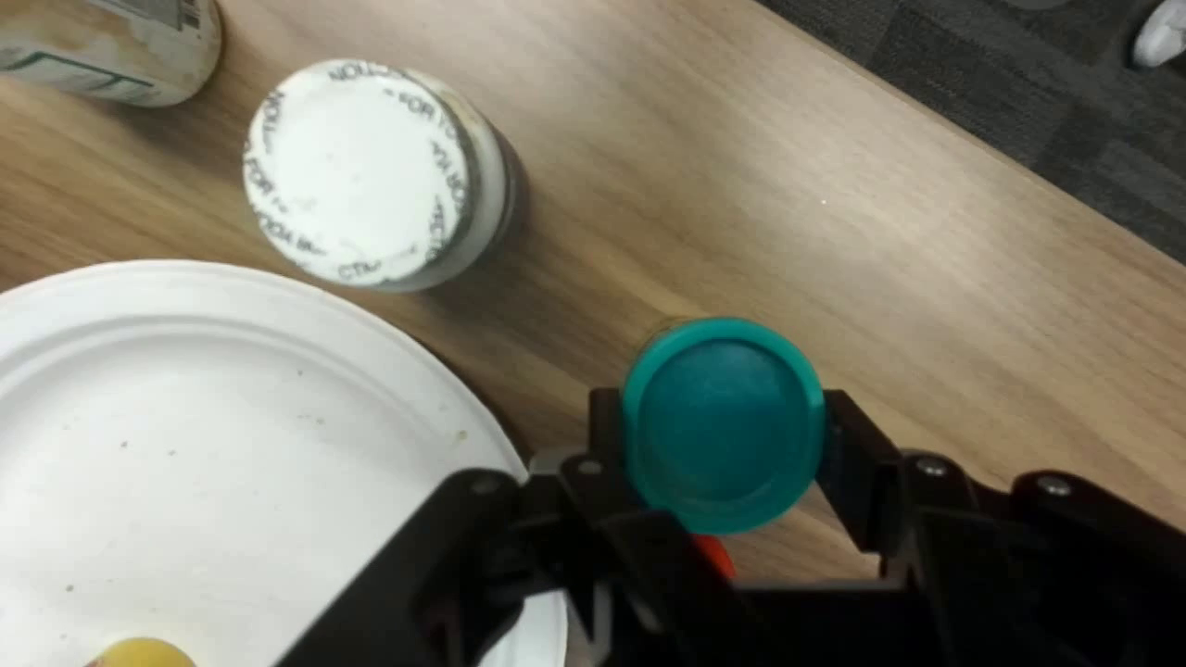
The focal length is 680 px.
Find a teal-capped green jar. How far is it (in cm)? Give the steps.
Pixel: (723, 395)
Opposite edges: (724, 319), (724, 534)
Apparent span = 534 - 319 = 215 px
Real span ≈ 5.0 cm
Distance = focal length * real span / apparent span = 680 * 5.0 / 215 = 15.8 cm
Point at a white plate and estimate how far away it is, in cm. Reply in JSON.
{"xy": [236, 427], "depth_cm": 21.3}
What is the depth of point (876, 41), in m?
1.201
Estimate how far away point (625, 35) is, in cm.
19.5
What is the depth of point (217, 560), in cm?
22.1
